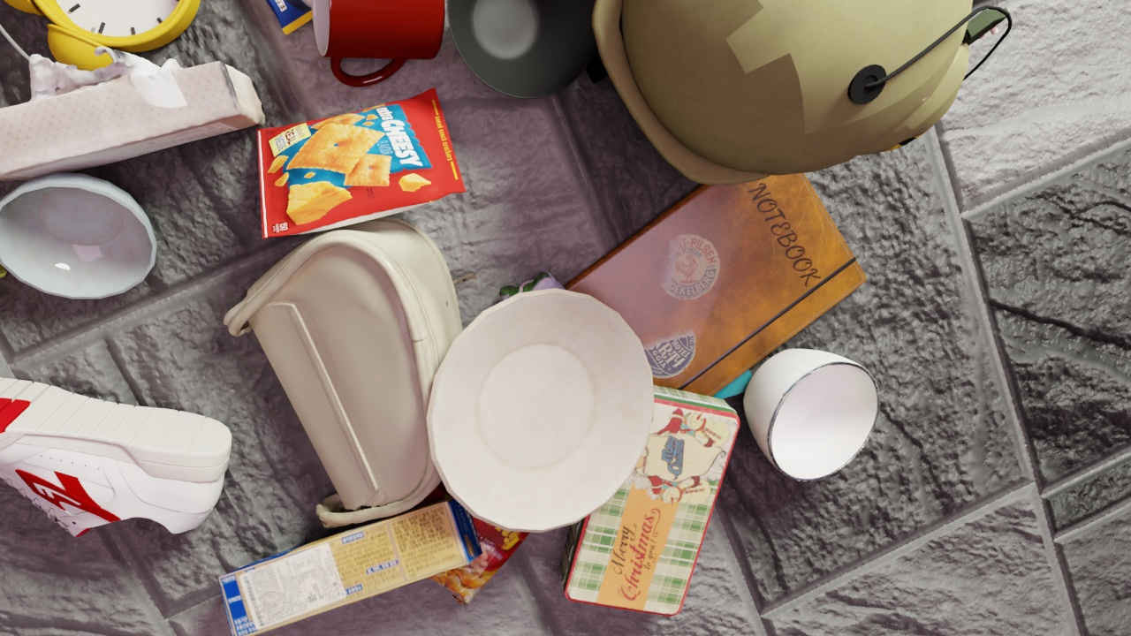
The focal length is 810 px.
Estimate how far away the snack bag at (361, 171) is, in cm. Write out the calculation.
Edges: (259, 192), (453, 146)
True size ≈ 15.0 cm
Apparent size = √((453 − 259)² + (192 − 146)²) = 199 px
Depth = focal length × true size / apparent size = 810 × 15.0 / 199 = 61.1 cm
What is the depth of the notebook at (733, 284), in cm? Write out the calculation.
Edges: (640, 339), (823, 204)
True size ≈ 20.3 cm
Apparent size = √((823 − 640)² + (339 − 204)²) = 227 px
Depth = focal length × true size / apparent size = 810 × 20.3 / 227 = 72.4 cm
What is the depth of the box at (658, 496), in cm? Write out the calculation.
Edges: (683, 391), (613, 608)
True size ≈ 20.2 cm
Apparent size = √((683 − 613)² + (608 − 391)²) = 228 px
Depth = focal length × true size / apparent size = 810 × 20.2 / 228 = 71.8 cm
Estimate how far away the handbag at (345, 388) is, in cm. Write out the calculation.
Edges: (304, 242), (427, 496)
True size ≈ 23.1 cm
Apparent size = √((427 − 304)² + (496 − 242)²) = 282 px
Depth = focal length × true size / apparent size = 810 × 23.1 / 282 = 66.4 cm
